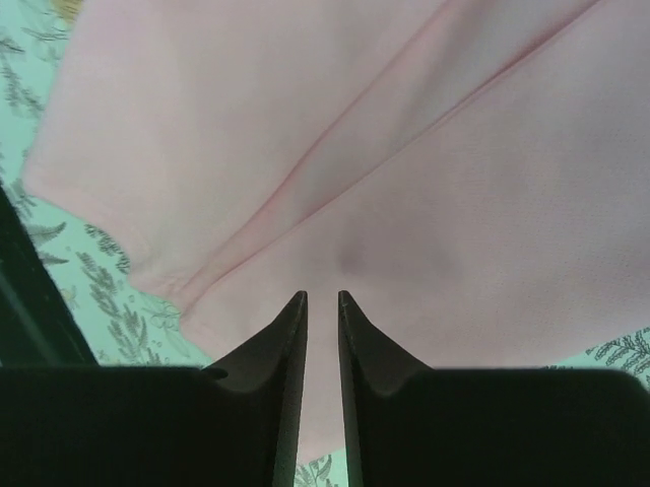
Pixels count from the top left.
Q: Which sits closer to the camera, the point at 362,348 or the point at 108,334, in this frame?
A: The point at 362,348.
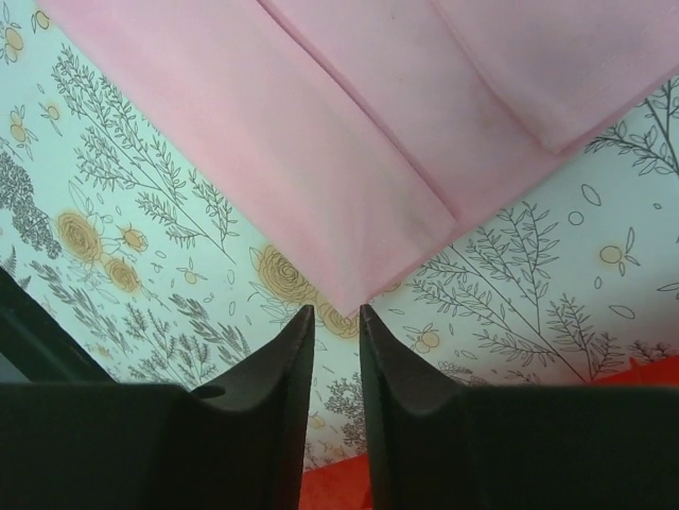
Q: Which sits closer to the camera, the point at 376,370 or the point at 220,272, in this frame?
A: The point at 376,370.
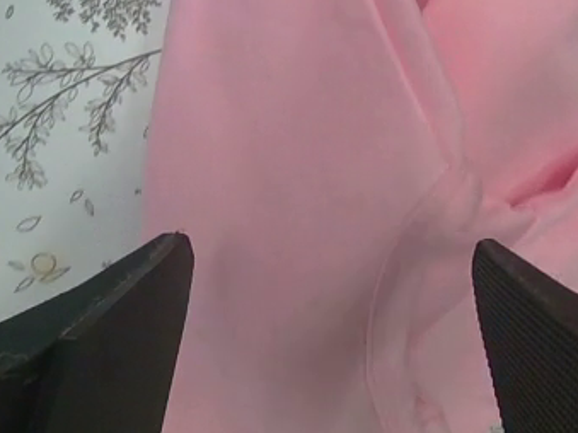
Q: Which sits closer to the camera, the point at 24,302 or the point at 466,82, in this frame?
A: The point at 466,82.
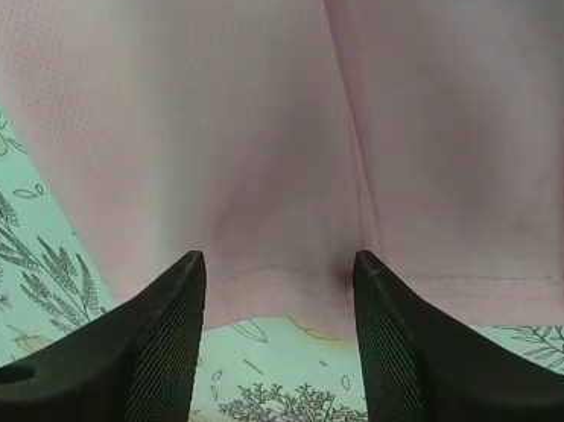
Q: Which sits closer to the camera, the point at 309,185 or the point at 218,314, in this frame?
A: The point at 309,185.
